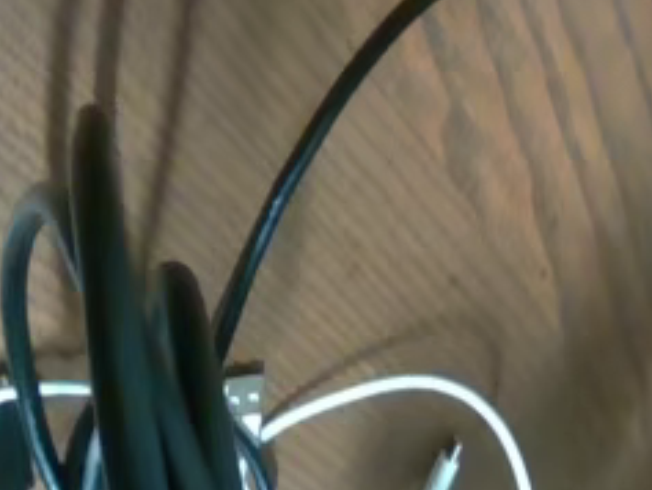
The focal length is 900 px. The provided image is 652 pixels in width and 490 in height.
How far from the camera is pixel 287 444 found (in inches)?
10.33

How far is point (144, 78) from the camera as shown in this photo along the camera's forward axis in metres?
0.19

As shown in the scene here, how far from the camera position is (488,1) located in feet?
0.75

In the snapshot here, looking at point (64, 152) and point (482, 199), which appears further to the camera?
point (482, 199)

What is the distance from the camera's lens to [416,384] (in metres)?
0.28

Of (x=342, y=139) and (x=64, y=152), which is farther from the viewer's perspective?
(x=342, y=139)

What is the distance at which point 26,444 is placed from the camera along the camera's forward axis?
0.21 meters

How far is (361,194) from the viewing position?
23.5cm

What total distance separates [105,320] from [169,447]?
13mm

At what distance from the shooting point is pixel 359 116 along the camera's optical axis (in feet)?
0.73

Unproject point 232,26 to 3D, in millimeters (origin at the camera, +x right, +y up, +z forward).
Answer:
(-21, 47, 194)

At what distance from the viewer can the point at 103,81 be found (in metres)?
0.18

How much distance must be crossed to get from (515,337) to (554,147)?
66mm

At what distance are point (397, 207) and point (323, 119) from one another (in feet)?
0.13

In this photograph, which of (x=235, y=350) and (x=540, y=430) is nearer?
(x=235, y=350)

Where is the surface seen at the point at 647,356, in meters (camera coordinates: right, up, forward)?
(0.118, -0.042, 0.344)

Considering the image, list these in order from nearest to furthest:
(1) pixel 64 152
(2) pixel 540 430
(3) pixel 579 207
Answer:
(1) pixel 64 152 < (3) pixel 579 207 < (2) pixel 540 430

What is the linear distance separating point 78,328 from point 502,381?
154 mm

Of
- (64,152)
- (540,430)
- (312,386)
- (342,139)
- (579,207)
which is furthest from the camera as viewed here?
(540,430)

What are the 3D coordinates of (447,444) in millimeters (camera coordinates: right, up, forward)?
(40, -68, 304)

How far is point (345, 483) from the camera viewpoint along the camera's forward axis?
285 mm

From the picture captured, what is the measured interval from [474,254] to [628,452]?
0.15 metres

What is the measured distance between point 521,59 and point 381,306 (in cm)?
7.6
